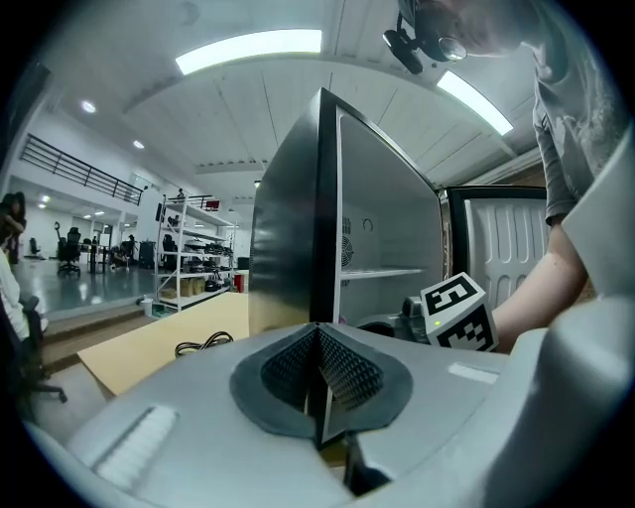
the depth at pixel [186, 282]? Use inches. 86.2 inches
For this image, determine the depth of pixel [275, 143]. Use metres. 2.086 metres
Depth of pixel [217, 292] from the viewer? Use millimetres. 2890 millimetres
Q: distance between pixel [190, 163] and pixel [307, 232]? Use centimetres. 381.1 centimetres
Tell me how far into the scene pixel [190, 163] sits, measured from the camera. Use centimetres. 225.8 centimetres
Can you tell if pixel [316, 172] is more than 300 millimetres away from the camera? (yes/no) No
